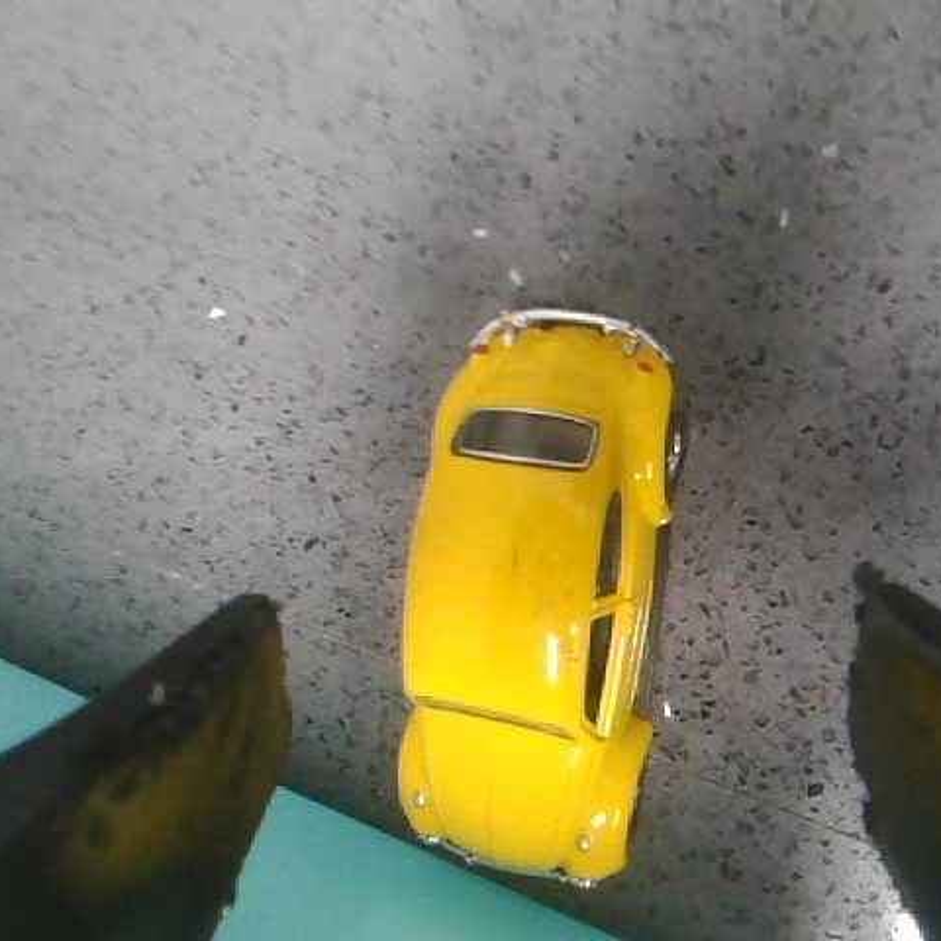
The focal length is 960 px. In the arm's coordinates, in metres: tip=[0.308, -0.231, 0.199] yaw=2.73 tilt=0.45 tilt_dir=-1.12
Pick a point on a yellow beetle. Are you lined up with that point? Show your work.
Yellow beetle: pixel (544, 520)
Where the gripper would land: (652, 612)
Offset right in the image ≈ -0.015 m
Offset up in the image ≈ 0.016 m
Image right, in the arm's axes = (cos(yaw), sin(yaw)) = (cos(2.73), sin(2.73)) = (-0.916, 0.400)
Image up, in the arm's axes = (-sin(yaw), cos(yaw)) = (-0.400, -0.916)
Move = offset right * image right + offset up * image up = -0.015 * (-0.916, 0.400) + 0.016 * (-0.400, -0.916) = (0.007, -0.021) m
New position = tip + move = (0.308, -0.231) + (0.007, -0.021) = (0.315, -0.252) m
Length of the move = sqrt(0.007^2 + (-0.021)^2) = 0.022 m
Lined up (within 0.02 m)? 0.022 >= 0.02, so no
